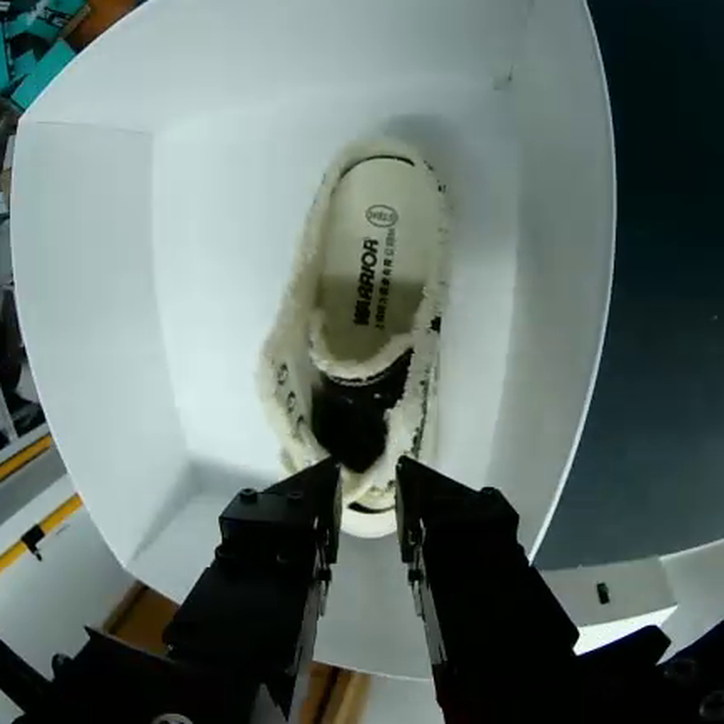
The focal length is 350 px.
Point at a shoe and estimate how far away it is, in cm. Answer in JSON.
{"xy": [351, 347], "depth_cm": 20.0}
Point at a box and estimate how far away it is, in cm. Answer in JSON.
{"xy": [177, 150], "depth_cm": 22.8}
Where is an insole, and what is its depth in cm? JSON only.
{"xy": [381, 242], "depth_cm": 18.8}
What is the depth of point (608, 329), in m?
0.196
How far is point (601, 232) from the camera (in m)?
0.072
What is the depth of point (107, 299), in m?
0.218
